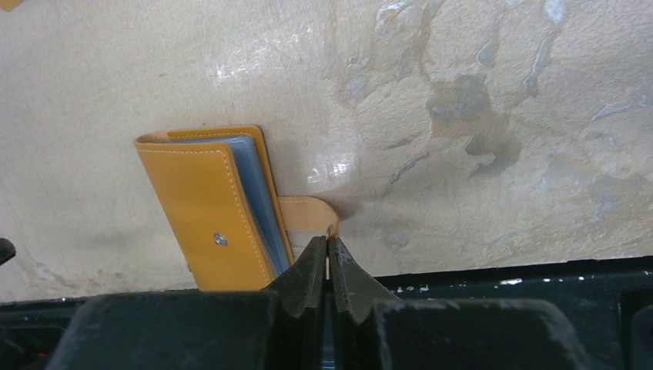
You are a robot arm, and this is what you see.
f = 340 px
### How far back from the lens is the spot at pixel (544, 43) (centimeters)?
12.2cm.

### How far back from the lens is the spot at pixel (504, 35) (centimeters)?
12.4cm.

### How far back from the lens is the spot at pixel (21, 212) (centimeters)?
25.8cm.

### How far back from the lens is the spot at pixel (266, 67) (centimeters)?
15.5cm.

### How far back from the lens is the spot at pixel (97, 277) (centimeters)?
27.2cm.

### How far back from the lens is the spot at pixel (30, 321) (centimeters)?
32.5cm.

